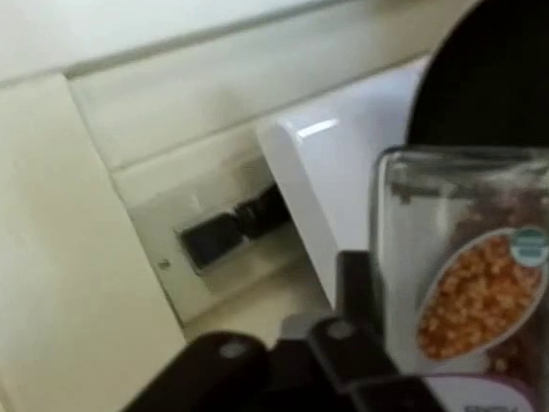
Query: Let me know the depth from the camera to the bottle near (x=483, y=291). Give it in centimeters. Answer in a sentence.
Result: The camera is separated from the bottle near (x=483, y=291) by 14.1 cm.
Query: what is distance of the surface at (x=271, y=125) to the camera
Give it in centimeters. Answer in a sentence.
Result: From where the picture was taken, the surface at (x=271, y=125) is about 41.8 cm away.
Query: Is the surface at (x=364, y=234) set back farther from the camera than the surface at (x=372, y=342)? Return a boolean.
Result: true
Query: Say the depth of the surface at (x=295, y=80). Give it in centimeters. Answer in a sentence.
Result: From the lens, the surface at (x=295, y=80) is about 53.4 cm away.
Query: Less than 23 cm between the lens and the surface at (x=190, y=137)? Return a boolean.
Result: false
